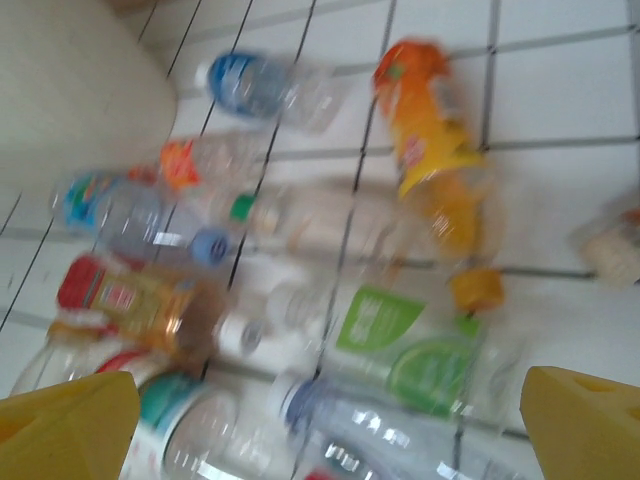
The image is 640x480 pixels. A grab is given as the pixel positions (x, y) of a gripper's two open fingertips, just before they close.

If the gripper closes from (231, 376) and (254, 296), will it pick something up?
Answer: Yes

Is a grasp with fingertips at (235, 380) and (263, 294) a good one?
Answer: Yes

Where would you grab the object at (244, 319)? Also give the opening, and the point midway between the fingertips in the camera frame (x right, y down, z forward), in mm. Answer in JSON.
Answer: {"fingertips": [[236, 376], [261, 298]], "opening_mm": 61, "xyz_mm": [-54, 70, 301]}

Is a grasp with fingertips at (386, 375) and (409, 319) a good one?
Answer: No

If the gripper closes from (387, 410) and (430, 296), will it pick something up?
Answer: Yes

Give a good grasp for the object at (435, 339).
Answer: [[383, 413], [433, 292]]

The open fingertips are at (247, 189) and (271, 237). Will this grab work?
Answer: Yes

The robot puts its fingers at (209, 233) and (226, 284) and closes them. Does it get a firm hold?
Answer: No

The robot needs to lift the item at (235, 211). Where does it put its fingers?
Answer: [[248, 188], [262, 244]]

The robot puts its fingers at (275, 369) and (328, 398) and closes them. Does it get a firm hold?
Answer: Yes

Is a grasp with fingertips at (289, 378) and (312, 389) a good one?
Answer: No

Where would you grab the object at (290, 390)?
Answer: [[292, 442], [302, 360]]

